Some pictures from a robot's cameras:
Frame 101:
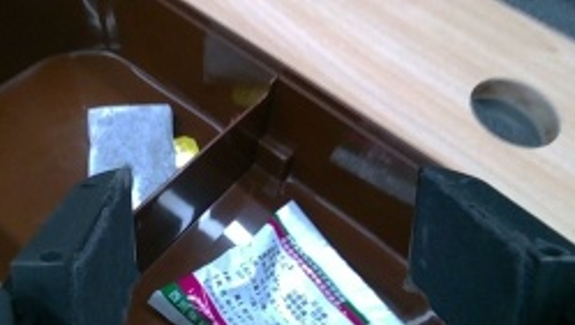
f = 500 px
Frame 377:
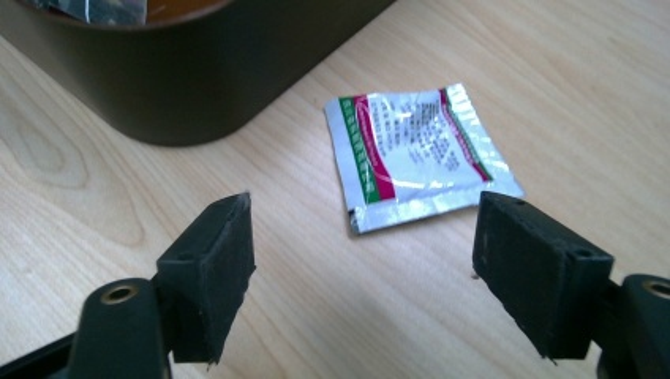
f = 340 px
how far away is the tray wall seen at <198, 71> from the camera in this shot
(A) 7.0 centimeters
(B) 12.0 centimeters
B

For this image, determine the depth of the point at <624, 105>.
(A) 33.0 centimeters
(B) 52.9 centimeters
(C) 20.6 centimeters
C

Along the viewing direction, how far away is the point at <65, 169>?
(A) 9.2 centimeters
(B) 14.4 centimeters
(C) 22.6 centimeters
B

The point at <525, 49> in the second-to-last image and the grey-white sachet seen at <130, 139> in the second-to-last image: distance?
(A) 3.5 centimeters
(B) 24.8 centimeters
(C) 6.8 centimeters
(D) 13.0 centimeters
B

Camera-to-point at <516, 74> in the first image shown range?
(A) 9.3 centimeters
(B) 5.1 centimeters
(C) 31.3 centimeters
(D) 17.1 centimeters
C

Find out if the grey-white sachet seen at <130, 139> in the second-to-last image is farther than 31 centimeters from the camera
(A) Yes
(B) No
B

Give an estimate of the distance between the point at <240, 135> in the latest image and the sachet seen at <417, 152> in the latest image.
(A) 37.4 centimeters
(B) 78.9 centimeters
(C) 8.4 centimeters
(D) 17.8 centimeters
C

